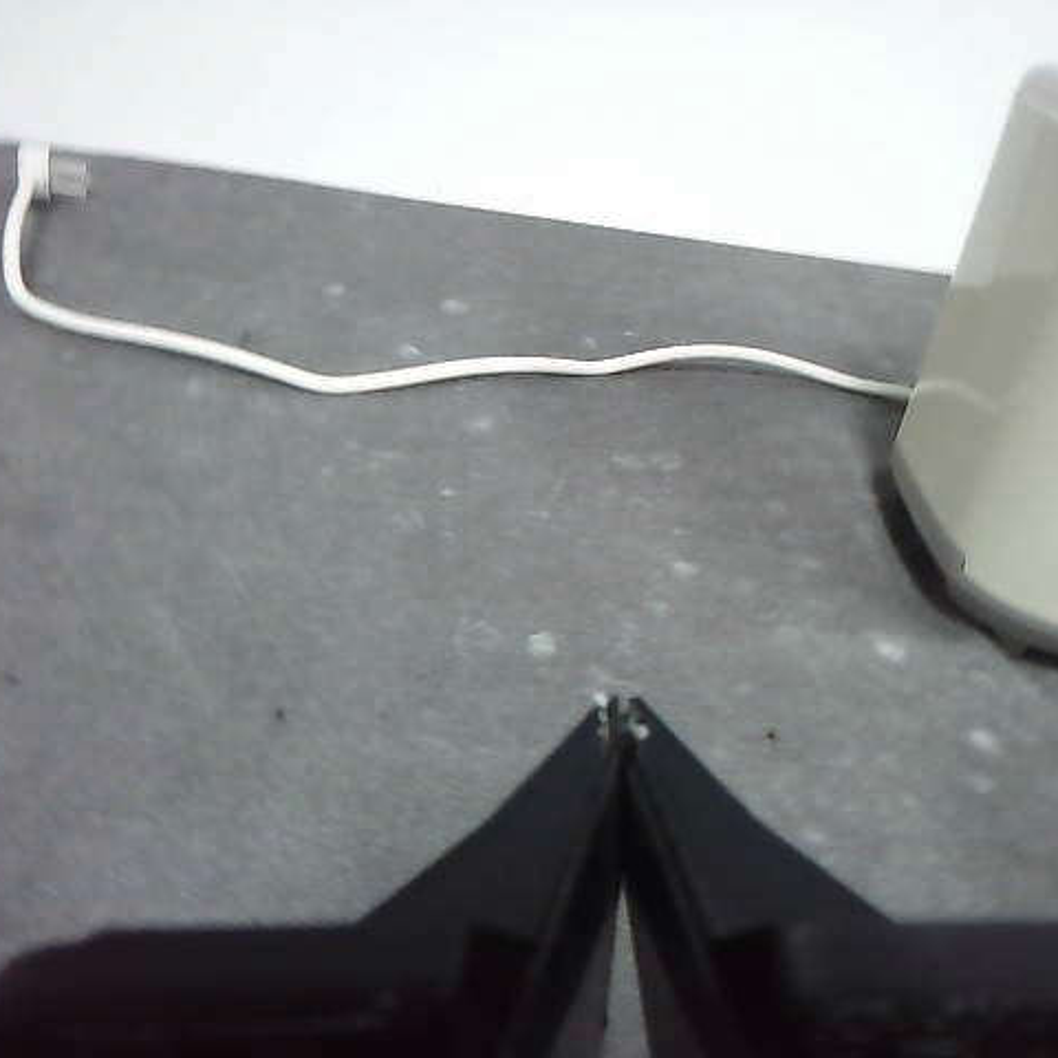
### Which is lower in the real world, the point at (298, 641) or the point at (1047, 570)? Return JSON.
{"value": "point at (298, 641)"}

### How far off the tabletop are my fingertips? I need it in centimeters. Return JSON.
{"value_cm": 11.9}

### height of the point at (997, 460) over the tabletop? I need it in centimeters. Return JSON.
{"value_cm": 6.8}

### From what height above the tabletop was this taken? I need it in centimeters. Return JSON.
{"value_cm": 21.3}

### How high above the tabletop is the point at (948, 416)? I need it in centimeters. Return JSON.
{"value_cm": 6.2}

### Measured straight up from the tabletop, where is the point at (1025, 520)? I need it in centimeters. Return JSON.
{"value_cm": 5.6}

